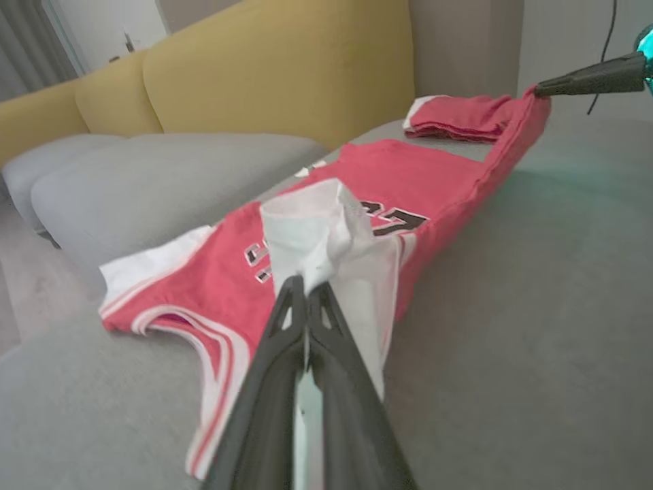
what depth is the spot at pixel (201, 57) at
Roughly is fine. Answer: I'd say 105 cm.
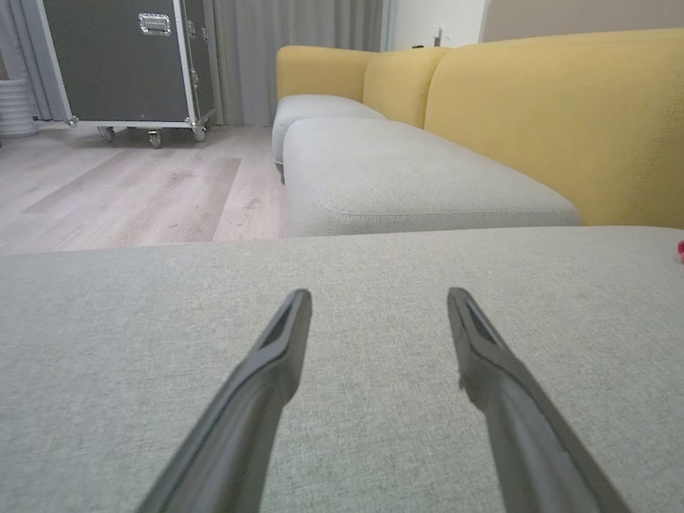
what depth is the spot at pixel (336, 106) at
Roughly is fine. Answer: I'd say 194 cm.
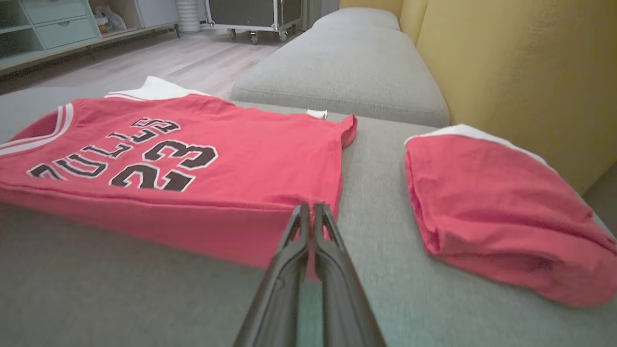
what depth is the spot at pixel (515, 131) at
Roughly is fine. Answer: I'd say 45 cm.
